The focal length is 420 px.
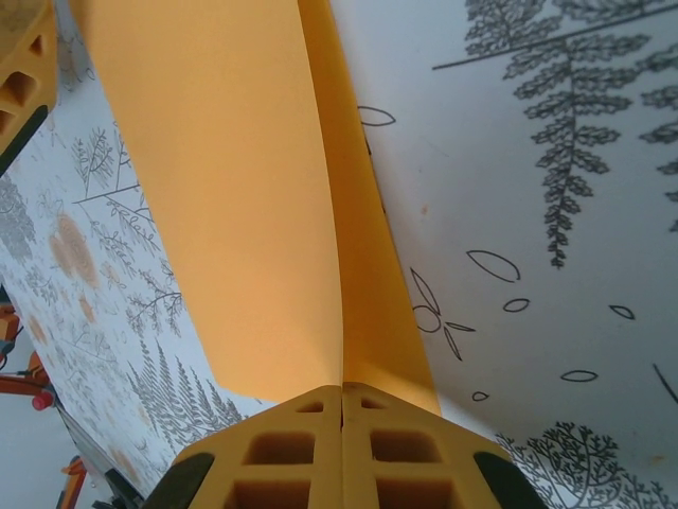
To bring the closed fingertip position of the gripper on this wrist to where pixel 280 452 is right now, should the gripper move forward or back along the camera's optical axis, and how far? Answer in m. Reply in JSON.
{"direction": "back", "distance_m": 0.020}

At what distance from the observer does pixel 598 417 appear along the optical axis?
0.234ft

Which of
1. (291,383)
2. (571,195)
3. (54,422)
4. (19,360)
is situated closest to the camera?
(571,195)

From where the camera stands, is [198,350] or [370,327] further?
[198,350]

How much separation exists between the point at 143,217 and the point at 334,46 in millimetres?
117

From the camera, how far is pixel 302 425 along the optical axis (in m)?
0.07

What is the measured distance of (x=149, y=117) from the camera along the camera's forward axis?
130 millimetres

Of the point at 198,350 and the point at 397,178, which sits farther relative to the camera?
the point at 198,350

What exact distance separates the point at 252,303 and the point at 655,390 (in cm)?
10.1

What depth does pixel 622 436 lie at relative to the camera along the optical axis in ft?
0.23

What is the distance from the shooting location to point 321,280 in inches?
4.10

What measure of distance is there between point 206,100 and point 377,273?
6.3 centimetres

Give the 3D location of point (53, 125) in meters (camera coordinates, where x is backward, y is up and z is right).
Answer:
(-0.189, 0.059, -0.131)

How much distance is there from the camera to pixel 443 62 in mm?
66

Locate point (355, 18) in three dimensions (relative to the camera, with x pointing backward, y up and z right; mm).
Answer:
(-73, 42, 3)

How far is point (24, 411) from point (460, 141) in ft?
2.41

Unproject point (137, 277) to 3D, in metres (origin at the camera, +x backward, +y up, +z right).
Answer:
(-0.192, -0.011, -0.094)

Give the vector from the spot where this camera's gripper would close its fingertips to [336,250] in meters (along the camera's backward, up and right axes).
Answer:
(-0.002, 0.035, -0.001)

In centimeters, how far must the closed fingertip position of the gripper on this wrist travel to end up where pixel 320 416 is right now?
1.9

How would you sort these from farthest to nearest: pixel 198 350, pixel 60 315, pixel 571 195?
1. pixel 60 315
2. pixel 198 350
3. pixel 571 195

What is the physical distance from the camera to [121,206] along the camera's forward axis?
0.17 metres

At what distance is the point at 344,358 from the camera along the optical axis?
10.4 cm

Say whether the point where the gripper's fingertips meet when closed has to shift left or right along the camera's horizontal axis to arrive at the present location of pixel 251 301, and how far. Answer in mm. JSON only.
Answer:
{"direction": "left", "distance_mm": 28}

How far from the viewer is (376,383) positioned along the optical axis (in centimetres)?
10.1

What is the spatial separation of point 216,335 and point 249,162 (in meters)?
0.08

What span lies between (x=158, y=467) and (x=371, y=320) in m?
0.30

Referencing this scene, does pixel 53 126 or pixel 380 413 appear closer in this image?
pixel 380 413
